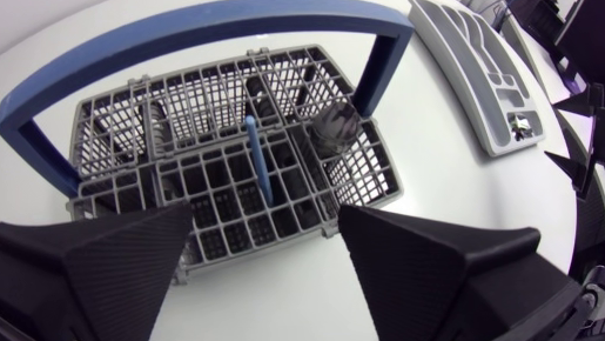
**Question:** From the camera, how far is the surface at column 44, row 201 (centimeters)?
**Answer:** I'd estimate 21.0 cm.

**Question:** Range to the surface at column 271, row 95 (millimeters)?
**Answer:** Maybe 188 mm.

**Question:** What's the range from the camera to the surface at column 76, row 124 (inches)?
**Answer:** I'd estimate 5.7 in.

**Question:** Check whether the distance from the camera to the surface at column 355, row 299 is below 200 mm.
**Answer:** no

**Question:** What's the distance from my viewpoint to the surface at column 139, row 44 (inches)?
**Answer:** 2.6 in or so.

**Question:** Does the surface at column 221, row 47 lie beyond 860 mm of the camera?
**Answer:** no

